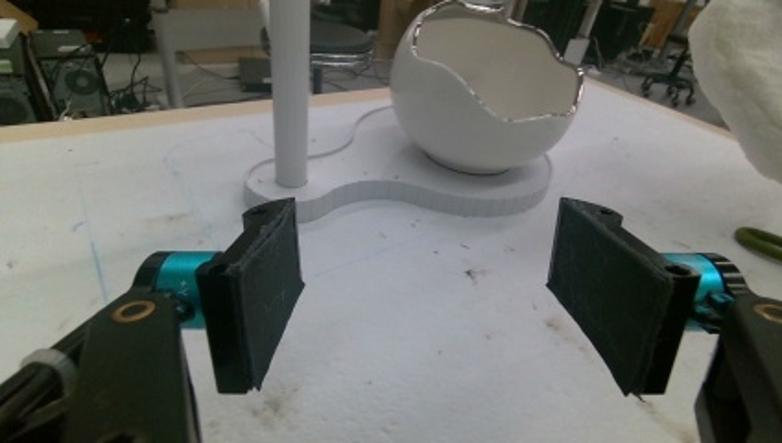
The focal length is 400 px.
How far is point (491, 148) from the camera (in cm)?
26.3
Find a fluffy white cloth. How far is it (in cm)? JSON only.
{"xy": [736, 26], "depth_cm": 26.2}
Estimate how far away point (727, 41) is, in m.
0.264
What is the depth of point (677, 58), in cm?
320.4
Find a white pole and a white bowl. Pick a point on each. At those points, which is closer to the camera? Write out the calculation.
White pole: pixel (288, 23), depth ≈ 20.2 cm
White bowl: pixel (487, 87), depth ≈ 33.9 cm
Compare the depths: 20.2 < 33.9
Closer to the camera: white pole
